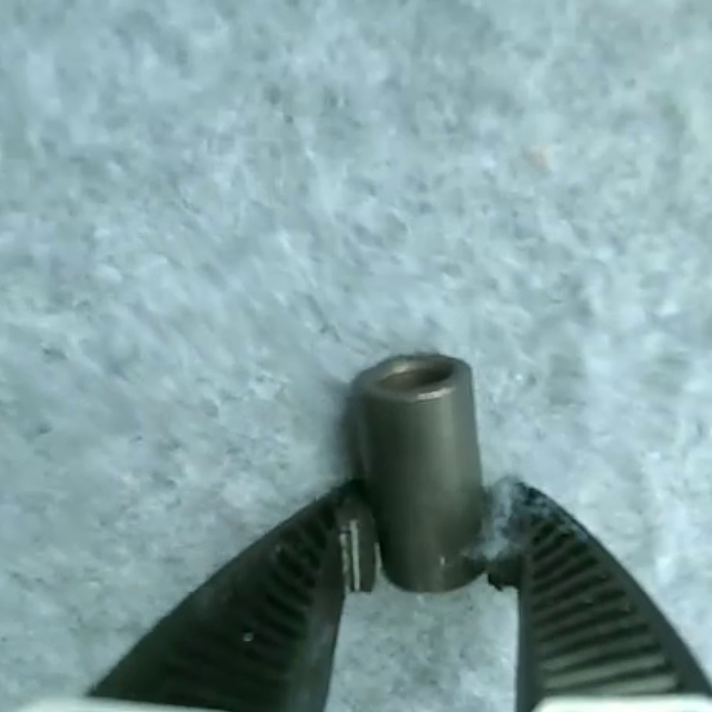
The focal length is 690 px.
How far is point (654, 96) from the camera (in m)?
0.096
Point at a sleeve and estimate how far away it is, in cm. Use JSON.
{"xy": [418, 470], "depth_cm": 10.2}
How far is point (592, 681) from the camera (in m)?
0.082
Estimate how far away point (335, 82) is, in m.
0.095
